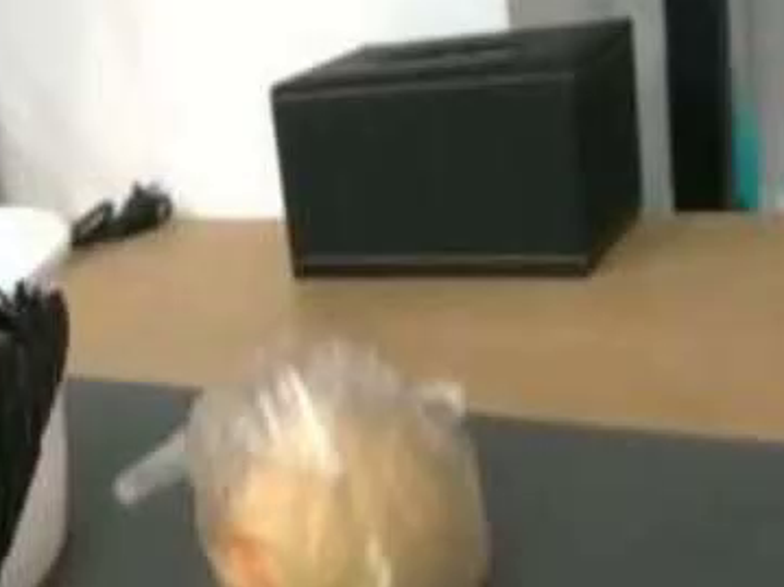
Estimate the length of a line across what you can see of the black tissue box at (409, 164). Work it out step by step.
Actual span ~ 22.1 cm
Edge pixels: (283, 177), (635, 143)
Apparent span = sqrt((635 - 283)**2 + (177 - 143)**2) = 354 px
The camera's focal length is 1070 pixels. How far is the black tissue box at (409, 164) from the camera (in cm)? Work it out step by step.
Distance = focal length * actual span / apparent span = 1070 * 22.1 / 354 = 66.8 cm
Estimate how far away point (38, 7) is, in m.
0.944
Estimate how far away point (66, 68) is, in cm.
94.5
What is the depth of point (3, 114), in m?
0.998
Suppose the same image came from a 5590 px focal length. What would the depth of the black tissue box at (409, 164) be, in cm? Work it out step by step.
Distance = focal length * actual span / apparent span = 5590 * 22.1 / 354 = 349.0 cm
